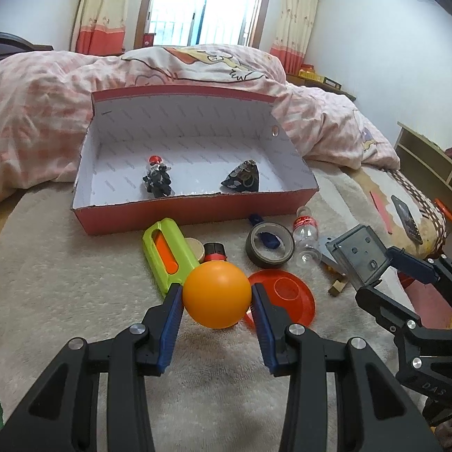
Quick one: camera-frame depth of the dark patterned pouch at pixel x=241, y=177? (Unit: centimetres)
25
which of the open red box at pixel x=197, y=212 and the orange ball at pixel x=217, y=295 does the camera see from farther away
open red box
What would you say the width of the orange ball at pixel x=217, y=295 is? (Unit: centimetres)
4
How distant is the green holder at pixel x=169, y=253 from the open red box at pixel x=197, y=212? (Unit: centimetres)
6
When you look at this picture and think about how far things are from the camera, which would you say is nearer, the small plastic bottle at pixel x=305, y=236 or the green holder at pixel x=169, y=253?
green holder
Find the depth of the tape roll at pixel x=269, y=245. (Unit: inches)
9
